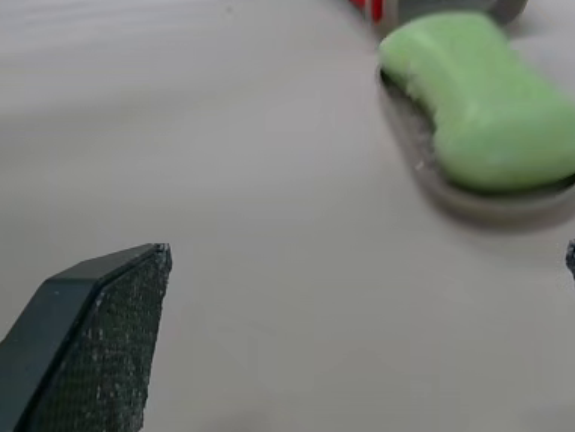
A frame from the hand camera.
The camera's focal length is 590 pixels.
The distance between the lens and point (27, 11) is 32.1 cm.
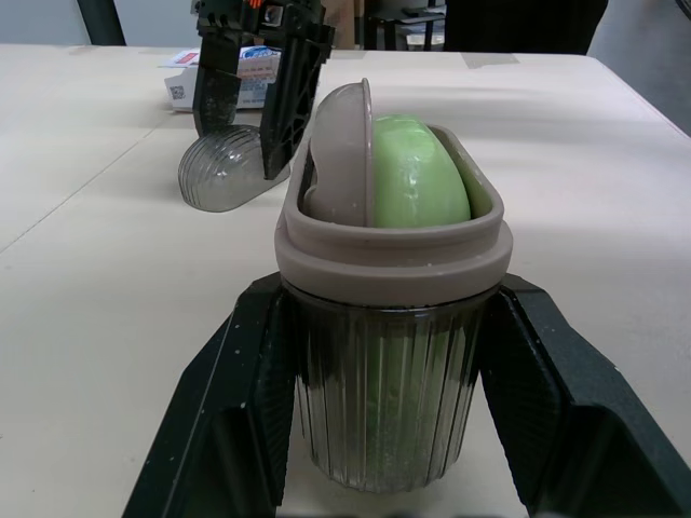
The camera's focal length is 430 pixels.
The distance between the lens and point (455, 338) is 7.2 cm.
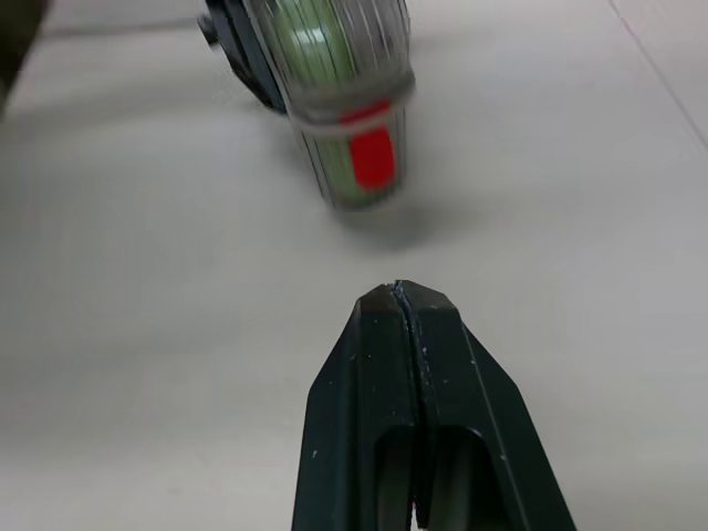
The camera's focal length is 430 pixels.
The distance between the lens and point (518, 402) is 6.3 cm.
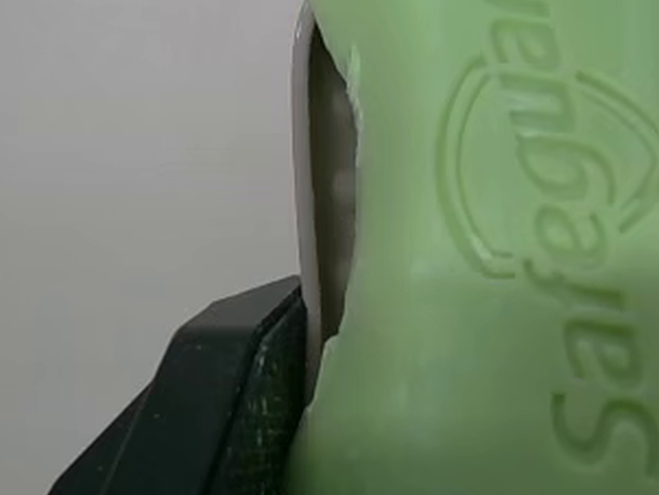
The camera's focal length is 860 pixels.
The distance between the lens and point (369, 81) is 8.5 cm.
